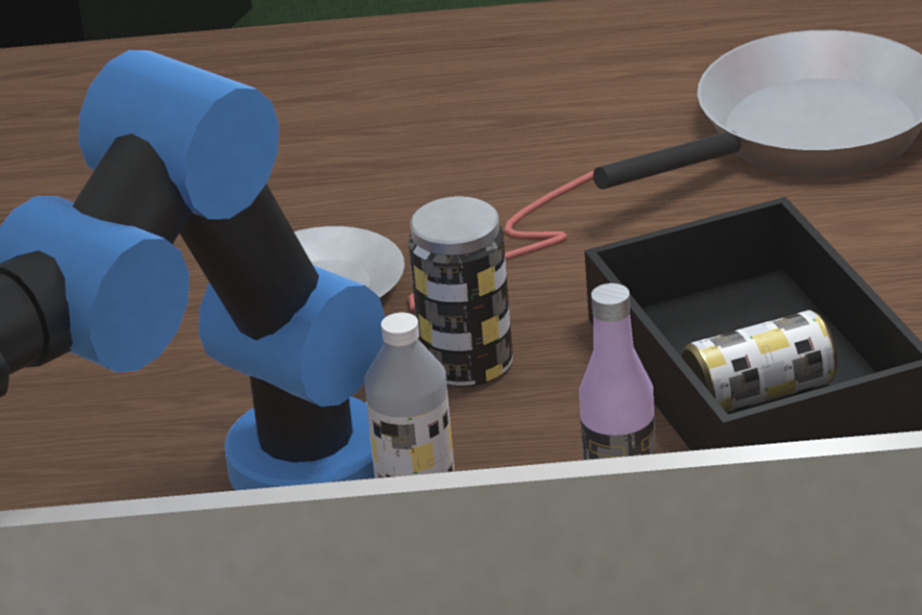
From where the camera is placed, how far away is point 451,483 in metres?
2.405

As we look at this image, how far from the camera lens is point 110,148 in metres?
2.495

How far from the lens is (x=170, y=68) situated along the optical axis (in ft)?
8.245

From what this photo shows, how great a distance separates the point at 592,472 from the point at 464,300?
453mm

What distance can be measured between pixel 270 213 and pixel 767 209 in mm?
571

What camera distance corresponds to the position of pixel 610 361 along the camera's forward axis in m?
2.586

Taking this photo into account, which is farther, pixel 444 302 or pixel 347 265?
pixel 347 265

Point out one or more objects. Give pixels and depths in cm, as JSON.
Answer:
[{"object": "pan", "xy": [799, 108], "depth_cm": 324.8}, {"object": "bottle", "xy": [407, 405], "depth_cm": 266.1}]

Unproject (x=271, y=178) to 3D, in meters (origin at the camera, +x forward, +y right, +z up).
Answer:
(3.217, -0.188, 0.128)

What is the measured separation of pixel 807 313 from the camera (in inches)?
111.03

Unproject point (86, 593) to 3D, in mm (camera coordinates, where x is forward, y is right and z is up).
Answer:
(2438, -281, -215)

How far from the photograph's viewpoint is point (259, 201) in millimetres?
2573

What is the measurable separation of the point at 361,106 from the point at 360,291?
2.203 feet

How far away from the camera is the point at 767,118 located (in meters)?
3.235

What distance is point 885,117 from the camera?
3220mm

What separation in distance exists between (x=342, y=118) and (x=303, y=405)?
65.2 centimetres

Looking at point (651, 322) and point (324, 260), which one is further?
point (324, 260)

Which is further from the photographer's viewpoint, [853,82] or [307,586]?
[853,82]
